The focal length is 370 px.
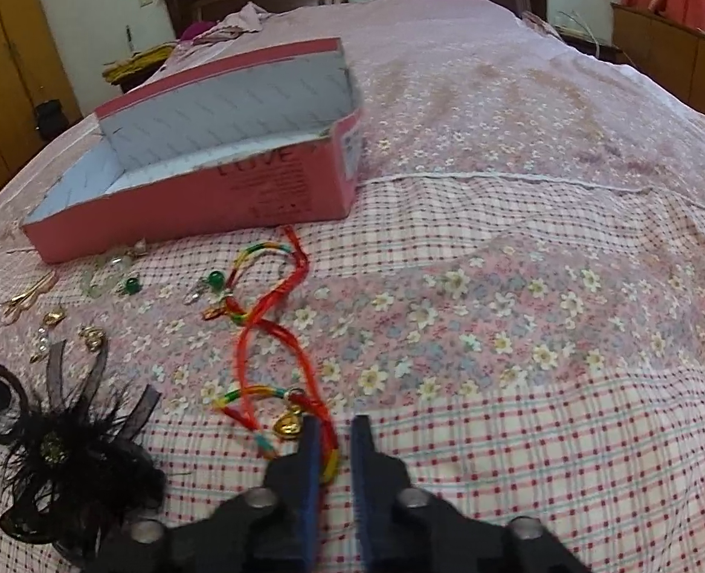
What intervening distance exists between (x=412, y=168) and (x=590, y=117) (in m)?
0.25

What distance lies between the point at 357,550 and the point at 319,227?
0.16m

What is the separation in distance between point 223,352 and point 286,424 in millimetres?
50

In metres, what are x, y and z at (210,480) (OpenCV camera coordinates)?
(-0.050, 0.068, 0.111)

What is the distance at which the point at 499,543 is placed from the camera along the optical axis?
6.0 centimetres

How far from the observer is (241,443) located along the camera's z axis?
11.9 cm

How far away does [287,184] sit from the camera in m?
0.20

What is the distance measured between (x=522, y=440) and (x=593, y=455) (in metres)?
0.03

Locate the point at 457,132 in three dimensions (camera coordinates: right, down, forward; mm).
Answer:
(88, -130, 283)

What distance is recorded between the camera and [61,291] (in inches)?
8.59

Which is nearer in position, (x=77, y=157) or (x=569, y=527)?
(x=569, y=527)

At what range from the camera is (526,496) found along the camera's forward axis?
92 millimetres

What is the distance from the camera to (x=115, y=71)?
143.6cm

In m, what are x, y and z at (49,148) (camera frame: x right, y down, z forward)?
(-0.699, -0.358, 0.613)

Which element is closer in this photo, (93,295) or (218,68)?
(93,295)

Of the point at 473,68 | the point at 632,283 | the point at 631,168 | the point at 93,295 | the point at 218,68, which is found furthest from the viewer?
the point at 473,68

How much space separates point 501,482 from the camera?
0.315ft

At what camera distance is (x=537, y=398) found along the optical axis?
0.374 ft

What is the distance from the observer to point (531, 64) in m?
0.48

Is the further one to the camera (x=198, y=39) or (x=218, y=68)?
(x=198, y=39)

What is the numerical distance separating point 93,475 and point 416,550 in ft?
0.35

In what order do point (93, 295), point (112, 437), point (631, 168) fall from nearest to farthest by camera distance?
1. point (112, 437)
2. point (93, 295)
3. point (631, 168)

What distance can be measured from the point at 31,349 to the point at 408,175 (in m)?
0.28
